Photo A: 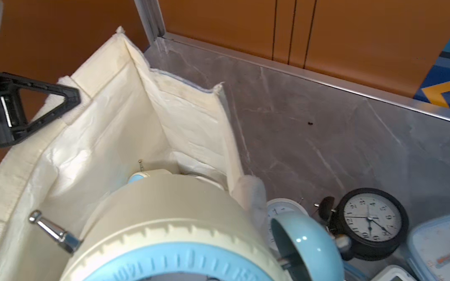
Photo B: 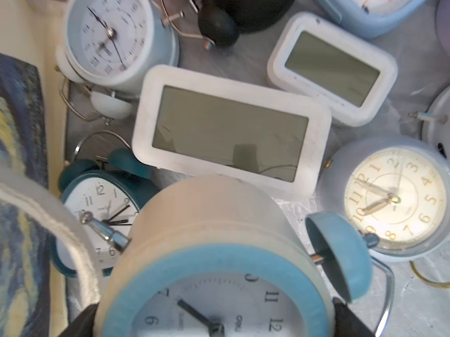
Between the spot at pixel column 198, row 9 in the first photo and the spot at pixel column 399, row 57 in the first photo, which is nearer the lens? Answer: spot at pixel column 399, row 57 in the first photo
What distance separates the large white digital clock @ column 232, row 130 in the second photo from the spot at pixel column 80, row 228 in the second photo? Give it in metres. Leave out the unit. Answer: 0.114
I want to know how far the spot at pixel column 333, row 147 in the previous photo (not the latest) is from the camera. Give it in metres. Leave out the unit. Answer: 0.539
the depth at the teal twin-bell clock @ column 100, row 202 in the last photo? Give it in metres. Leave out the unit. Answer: 0.207
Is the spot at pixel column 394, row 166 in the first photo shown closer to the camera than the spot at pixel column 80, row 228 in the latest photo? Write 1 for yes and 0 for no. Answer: 0
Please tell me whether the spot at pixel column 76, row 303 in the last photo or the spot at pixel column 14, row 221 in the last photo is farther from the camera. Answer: spot at pixel column 76, row 303 in the last photo
